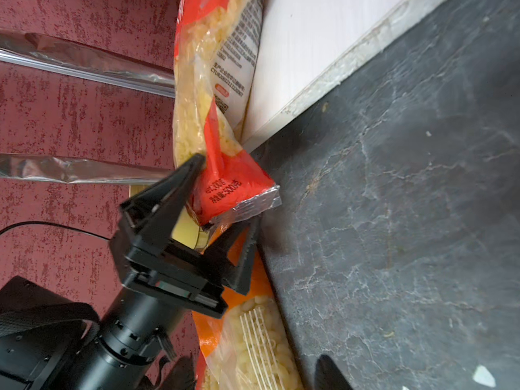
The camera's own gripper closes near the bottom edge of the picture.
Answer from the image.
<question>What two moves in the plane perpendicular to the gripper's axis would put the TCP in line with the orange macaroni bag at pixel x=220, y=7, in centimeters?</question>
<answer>left 1.7 centimeters, up 12.4 centimeters</answer>
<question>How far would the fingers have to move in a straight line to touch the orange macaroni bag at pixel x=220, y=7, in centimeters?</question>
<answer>21.0 centimeters</answer>
